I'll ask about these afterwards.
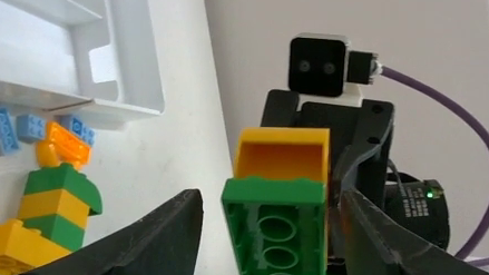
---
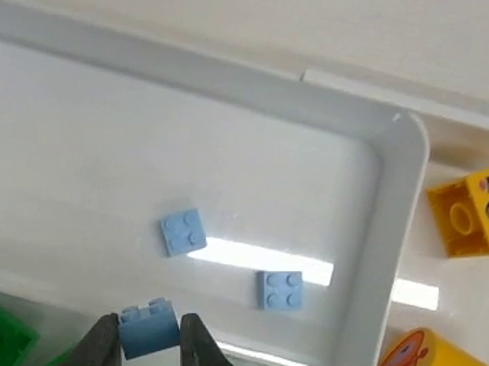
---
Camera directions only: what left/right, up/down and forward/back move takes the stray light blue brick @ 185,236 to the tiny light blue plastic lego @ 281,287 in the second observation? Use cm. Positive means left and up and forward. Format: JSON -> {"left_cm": -4, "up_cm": -2, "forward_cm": 0}
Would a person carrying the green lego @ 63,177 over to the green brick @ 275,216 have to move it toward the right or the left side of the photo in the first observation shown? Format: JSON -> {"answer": "right"}
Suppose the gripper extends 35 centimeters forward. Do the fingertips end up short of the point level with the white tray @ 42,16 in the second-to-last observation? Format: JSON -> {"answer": false}
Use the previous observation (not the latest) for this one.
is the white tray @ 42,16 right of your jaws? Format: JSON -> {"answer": false}
